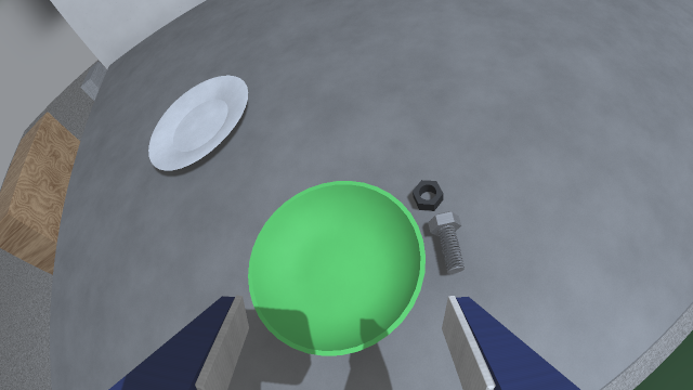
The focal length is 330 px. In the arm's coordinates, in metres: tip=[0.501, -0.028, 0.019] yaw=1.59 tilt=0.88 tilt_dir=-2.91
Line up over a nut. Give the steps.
Nut: at (425, 189)
Spot straight below the gripper: (390, 342)
Gap right in the image ≈ 0.031 m
Gap up in the image ≈ 0.104 m
Image right, in the arm's axes = (cos(yaw), sin(yaw)) = (cos(1.59), sin(1.59)) = (-0.019, 1.000)
Image up, in the arm's axes = (-sin(yaw), cos(yaw)) = (-1.000, -0.019)
Move = gap right × image right + gap up × image up = 0.031 × (-0.019, 1.000) + 0.104 × (-1.000, -0.019) = (-0.105, 0.029) m
New position = tip + move = (0.501, -0.028) + (-0.105, 0.029) = (0.396, 0.001) m
Length of the move = √((-0.105)² + 0.029²) = 0.109 m
Already lined up (within 0.02 m)? 0.109 ≥ 0.02, so no
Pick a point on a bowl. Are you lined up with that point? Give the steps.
Bowl: at (337, 268)
Spot straight below the gripper: (390, 342)
Gap right in the image ≈ -0.035 m
Gap up in the image ≈ 0.052 m
Image right, in the arm's axes = (cos(yaw), sin(yaw)) = (cos(1.59), sin(1.59)) = (-0.019, 1.000)
Image up, in the arm's axes = (-sin(yaw), cos(yaw)) = (-1.000, -0.019)
Move = gap right × image right + gap up × image up = -0.035 × (-0.019, 1.000) + 0.052 × (-1.000, -0.019) = (-0.051, -0.036) m
New position = tip + move = (0.501, -0.028) + (-0.051, -0.036) = (0.450, -0.064) m
Length of the move = √((-0.051)² + (-0.036)²) = 0.062 m
Lined up (within 0.02 m)? 0.062 ≥ 0.02, so no
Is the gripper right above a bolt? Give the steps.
Bolt: at (448, 239)
Spot straight below the gripper: (390, 342)
Gap right in the image ≈ 0.042 m
Gap up in the image ≈ 0.059 m
Image right, in the arm's axes = (cos(yaw), sin(yaw)) = (cos(1.59), sin(1.59)) = (-0.019, 1.000)
Image up, in the arm's axes = (-sin(yaw), cos(yaw)) = (-1.000, -0.019)
Move = gap right × image right + gap up × image up = 0.042 × (-0.019, 1.000) + 0.059 × (-1.000, -0.019) = (-0.060, 0.041) m
New position = tip + move = (0.501, -0.028) + (-0.060, 0.041) = (0.441, 0.013) m
Length of the move = √((-0.060)² + 0.041²) = 0.073 m
Lined up (within 0.02 m)? 0.073 ≥ 0.02, so no
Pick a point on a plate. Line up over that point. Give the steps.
Plate: at (197, 122)
Spot straight below the gripper: (390, 342)
Gap right in the image ≈ -0.210 m
Gap up in the image ≈ 0.236 m
Image right, in the arm's axes = (cos(yaw), sin(yaw)) = (cos(1.59), sin(1.59)) = (-0.019, 1.000)
Image up, in the arm's axes = (-sin(yaw), cos(yaw)) = (-1.000, -0.019)
Move = gap right × image right + gap up × image up = -0.210 × (-0.019, 1.000) + 0.236 × (-1.000, -0.019) = (-0.232, -0.214) m
New position = tip + move = (0.501, -0.028) + (-0.232, -0.214) = (0.269, -0.242) m
Length of the move = √((-0.232)² + (-0.214)²) = 0.316 m
Already lined up (within 0.02 m)? 0.316 ≥ 0.02, so no
